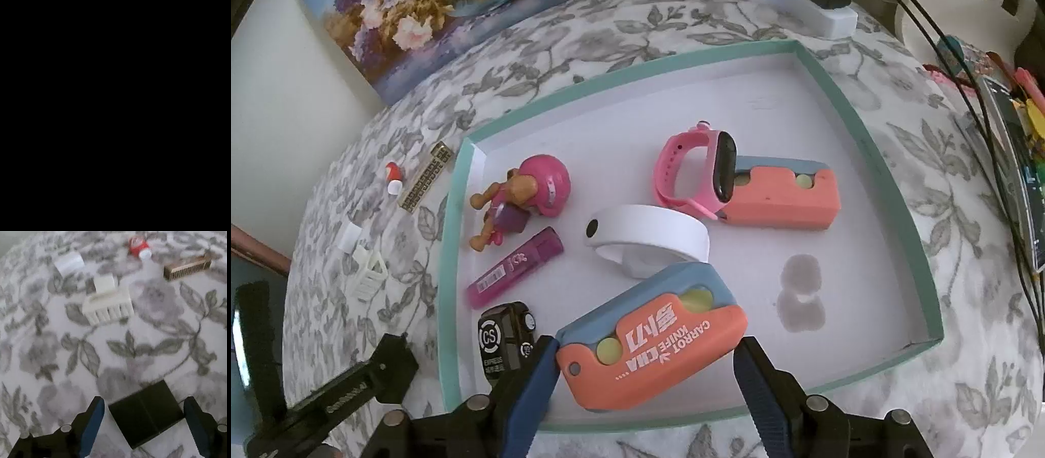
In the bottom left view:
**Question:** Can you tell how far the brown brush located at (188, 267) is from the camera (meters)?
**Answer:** About 0.164 m from the camera.

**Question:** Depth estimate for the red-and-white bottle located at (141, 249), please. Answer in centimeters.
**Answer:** It's about 19.2 cm away.

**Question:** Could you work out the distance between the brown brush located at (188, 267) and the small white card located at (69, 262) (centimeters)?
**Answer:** 17.6 cm

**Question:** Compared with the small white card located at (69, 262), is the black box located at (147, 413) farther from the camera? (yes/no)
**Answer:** no

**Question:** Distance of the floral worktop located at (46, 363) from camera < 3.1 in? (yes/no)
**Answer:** no

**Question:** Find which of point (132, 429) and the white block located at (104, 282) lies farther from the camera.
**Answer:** Farther: the white block located at (104, 282)

